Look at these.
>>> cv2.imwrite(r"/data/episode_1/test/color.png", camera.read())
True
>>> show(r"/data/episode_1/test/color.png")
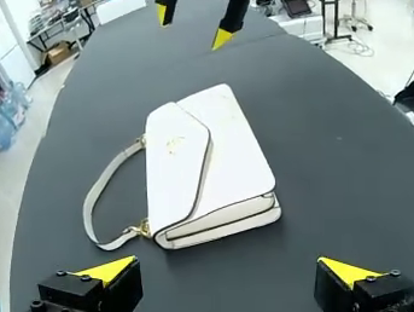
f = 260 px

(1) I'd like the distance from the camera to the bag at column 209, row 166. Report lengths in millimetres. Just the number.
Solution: 265
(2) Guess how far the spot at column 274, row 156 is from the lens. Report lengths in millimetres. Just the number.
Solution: 328
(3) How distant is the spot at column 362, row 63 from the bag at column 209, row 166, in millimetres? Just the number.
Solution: 2109
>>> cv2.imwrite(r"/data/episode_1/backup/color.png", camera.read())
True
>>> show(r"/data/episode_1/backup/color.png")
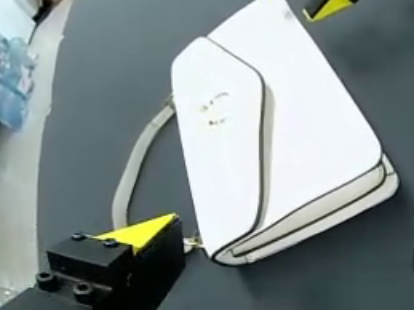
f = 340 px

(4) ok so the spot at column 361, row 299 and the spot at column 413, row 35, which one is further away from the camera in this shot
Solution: spot at column 413, row 35
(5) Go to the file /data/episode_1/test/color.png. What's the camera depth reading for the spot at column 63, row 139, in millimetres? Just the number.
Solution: 510
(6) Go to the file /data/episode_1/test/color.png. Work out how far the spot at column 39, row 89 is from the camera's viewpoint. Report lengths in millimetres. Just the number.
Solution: 3633
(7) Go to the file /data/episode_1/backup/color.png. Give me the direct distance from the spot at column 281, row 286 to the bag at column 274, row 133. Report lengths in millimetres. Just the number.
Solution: 112
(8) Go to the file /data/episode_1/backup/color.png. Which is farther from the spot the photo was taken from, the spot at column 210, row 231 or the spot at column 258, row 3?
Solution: spot at column 258, row 3
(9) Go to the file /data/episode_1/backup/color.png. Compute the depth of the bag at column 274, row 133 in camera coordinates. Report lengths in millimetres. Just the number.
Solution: 215
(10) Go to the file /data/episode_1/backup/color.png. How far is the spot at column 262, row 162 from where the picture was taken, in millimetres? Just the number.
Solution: 212
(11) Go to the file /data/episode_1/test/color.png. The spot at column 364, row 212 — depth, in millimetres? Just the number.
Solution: 241
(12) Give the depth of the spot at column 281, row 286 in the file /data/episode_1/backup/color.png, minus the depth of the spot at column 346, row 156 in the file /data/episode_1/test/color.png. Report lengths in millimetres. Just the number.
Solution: -68
